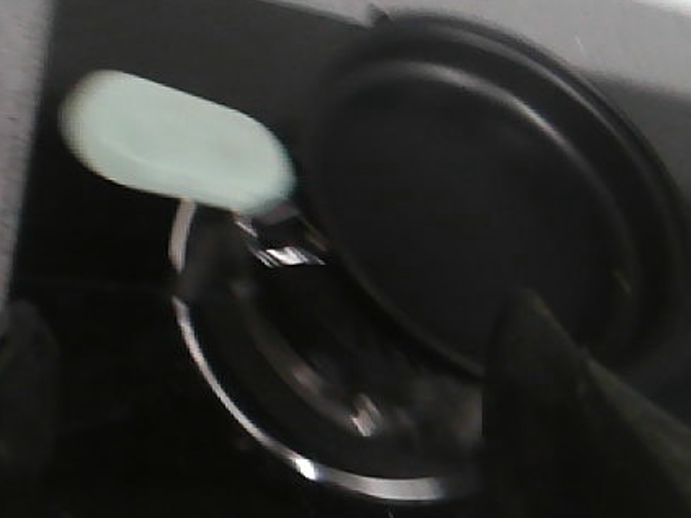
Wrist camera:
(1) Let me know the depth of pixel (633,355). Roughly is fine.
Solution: 29 centimeters
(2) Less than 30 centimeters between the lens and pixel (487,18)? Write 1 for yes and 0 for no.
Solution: 0
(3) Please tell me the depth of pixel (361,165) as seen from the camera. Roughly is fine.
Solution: 30 centimeters
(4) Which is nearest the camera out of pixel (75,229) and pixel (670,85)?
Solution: pixel (75,229)
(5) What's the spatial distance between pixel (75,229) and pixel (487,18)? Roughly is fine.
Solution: 31 centimeters
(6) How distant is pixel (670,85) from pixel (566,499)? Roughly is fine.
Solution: 52 centimeters
